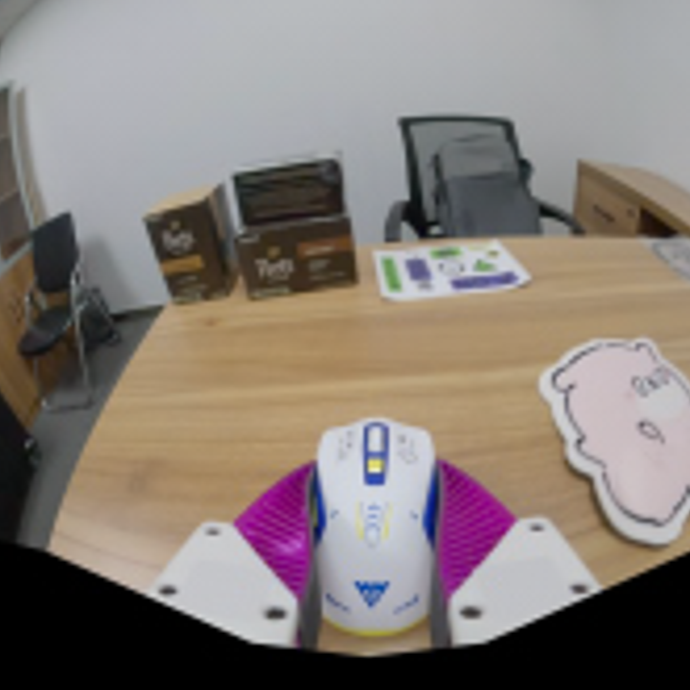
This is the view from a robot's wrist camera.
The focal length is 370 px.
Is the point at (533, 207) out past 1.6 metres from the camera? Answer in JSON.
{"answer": false}
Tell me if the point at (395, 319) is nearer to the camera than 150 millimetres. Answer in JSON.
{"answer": false}
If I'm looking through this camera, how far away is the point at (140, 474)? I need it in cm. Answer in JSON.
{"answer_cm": 25.3}
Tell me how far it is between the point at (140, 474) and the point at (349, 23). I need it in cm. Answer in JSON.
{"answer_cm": 157.3}
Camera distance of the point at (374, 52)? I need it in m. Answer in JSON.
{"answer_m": 1.090}
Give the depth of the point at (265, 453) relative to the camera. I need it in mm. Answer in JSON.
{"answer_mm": 264}
